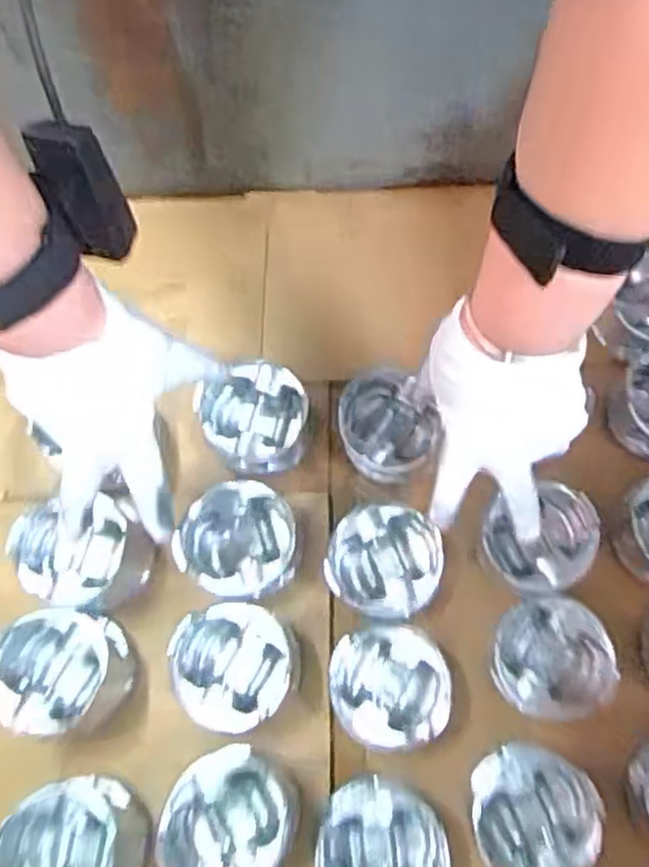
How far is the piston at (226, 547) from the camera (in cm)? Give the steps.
Opposite edges: (171, 542), (298, 542)
True size ~ 9.8 cm
Apparent size = 298 - 171 = 127 px
Focal length ~ 740 px
Depth = focal length * true size / apparent size = 740 * 9.8 / 127 = 57.1 cm
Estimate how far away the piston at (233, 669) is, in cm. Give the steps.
Opposite edges: (233, 602), (233, 735)
True size ~ 9.7 cm
Apparent size = 735 - 602 = 133 px
Depth = focal length * true size / apparent size = 740 * 9.7 / 133 = 54.0 cm
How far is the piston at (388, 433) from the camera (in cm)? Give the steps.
Opposite edges: (388, 369), (389, 484)
True size ~ 9.5 cm
Apparent size = sqrt((389 - 388)**2 + (484 - 369)**2) = 115 px
Depth = focal length * true size / apparent size = 740 * 9.5 / 115 = 61.1 cm
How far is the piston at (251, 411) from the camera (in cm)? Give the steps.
Opposite edges: (193, 410), (309, 410)
True size ~ 9.4 cm
Apparent size = 309 - 193 = 116 px
Depth = focal length * true size / apparent size = 740 * 9.4 / 116 = 60.0 cm
